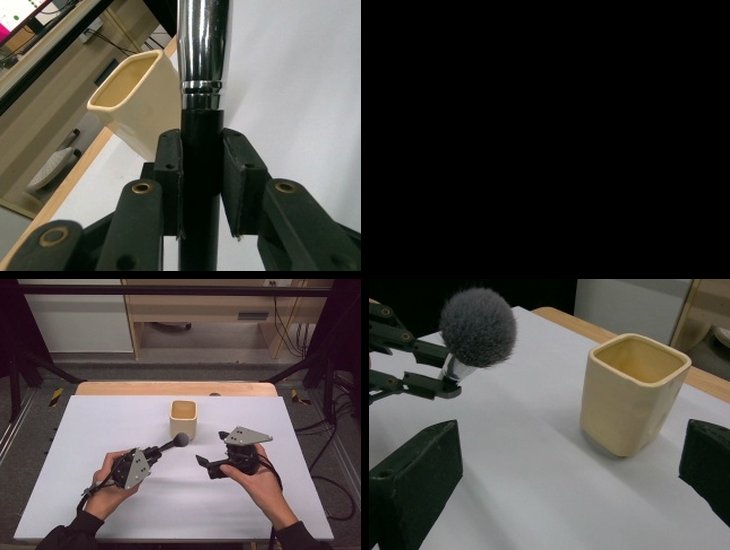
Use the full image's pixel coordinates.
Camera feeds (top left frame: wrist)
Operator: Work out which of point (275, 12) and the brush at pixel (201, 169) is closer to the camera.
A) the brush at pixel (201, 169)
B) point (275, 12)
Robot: A
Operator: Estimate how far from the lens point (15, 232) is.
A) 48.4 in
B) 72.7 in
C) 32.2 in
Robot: A
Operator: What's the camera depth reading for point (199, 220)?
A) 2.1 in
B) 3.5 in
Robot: B
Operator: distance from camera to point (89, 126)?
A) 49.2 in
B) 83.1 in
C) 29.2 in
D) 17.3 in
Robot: B
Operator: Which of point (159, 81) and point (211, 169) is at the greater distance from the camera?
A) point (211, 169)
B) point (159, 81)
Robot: B
